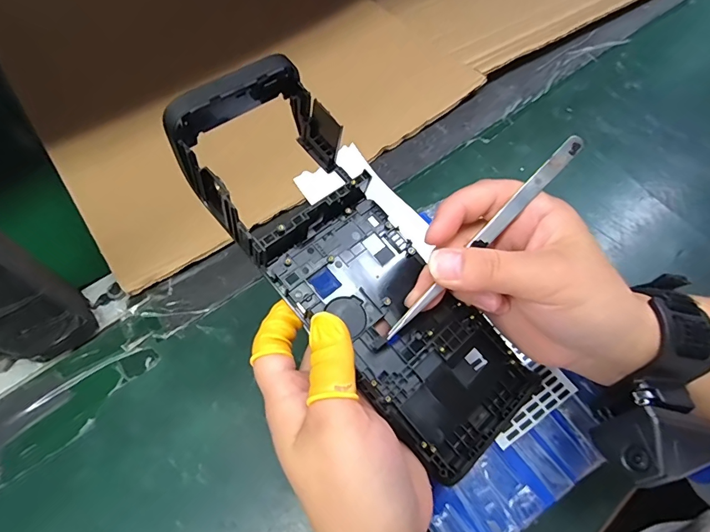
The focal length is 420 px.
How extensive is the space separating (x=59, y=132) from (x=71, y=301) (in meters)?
0.738

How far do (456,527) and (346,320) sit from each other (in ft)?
0.450

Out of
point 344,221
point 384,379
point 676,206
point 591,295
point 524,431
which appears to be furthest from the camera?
point 676,206

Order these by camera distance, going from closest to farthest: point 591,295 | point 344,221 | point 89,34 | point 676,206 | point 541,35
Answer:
point 591,295 → point 344,221 → point 676,206 → point 541,35 → point 89,34

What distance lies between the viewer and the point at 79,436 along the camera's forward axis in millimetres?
273

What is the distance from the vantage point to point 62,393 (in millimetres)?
286

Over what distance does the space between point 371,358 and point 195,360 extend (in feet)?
0.498

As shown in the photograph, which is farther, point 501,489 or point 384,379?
point 501,489

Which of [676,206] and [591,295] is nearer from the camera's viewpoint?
[591,295]

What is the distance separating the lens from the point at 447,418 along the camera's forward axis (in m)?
0.207

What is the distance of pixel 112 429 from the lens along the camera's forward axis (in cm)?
27.5

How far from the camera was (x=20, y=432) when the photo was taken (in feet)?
0.906

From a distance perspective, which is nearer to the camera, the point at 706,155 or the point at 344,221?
the point at 344,221

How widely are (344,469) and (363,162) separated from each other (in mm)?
274

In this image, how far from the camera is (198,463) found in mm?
265

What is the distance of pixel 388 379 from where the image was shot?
0.678 feet

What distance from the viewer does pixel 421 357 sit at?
21.4 cm

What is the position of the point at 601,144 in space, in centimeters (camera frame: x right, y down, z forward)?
(23.2, -11.5, 39.4)

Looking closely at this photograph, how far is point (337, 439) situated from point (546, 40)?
47.0 centimetres

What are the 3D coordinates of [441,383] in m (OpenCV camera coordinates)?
(0.044, 0.060, 0.213)

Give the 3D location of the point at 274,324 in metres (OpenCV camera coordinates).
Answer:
(-0.040, 0.029, 0.209)

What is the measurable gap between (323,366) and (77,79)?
2.951 feet

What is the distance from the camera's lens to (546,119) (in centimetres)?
41.2
